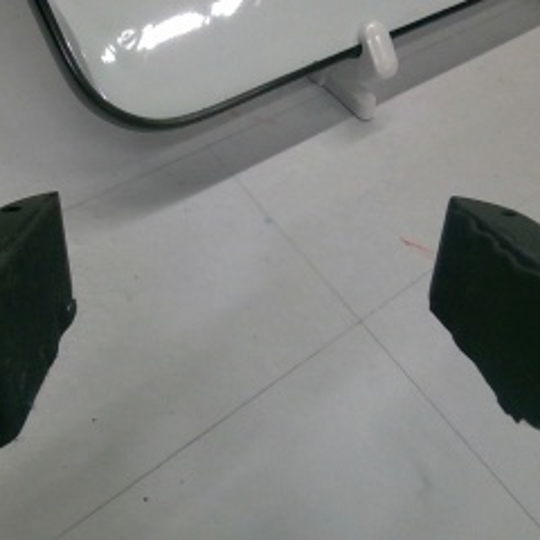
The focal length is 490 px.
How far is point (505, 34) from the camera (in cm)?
26.3
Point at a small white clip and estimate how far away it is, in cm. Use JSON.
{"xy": [349, 77], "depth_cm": 20.7}
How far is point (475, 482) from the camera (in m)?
0.143
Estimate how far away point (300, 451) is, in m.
0.142
